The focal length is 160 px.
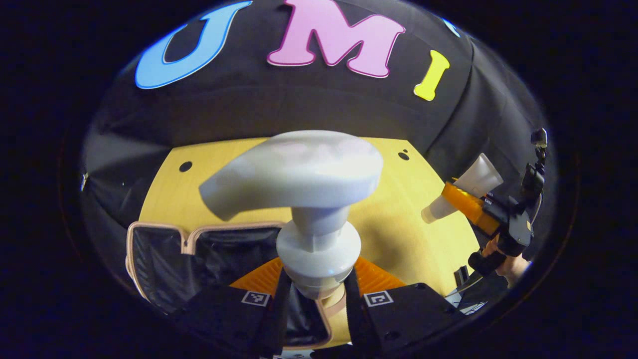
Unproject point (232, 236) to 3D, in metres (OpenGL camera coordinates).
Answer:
(-0.181, -0.120, -0.270)

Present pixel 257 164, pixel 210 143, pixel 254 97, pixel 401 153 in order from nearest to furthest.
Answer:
1. pixel 257 164
2. pixel 254 97
3. pixel 210 143
4. pixel 401 153

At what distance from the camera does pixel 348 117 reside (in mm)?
528

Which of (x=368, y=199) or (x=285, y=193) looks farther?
(x=368, y=199)

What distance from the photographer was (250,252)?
0.890ft

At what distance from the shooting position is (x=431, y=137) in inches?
28.33

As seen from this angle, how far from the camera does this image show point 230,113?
0.395 m

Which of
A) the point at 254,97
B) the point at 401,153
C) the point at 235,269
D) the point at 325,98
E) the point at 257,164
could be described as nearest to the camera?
the point at 257,164

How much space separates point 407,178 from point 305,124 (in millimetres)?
433

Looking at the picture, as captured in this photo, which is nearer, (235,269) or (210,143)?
(235,269)

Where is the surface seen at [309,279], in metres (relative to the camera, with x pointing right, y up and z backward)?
(-0.007, -0.060, -0.073)

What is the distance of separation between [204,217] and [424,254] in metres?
0.616

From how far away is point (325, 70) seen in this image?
33.6 cm

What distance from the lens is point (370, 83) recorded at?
0.398 m

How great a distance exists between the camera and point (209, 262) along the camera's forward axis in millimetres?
224

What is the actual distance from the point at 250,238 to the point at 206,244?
10.5 cm

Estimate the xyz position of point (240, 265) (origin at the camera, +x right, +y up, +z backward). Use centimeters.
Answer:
(-16.2, -18.4, -24.9)

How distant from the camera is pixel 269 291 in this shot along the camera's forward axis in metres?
0.072

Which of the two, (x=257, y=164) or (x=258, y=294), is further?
(x=258, y=294)

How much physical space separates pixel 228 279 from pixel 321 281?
273mm

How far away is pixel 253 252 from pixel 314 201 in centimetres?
30.3

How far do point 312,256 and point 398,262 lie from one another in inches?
14.74

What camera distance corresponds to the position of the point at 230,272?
0.752ft
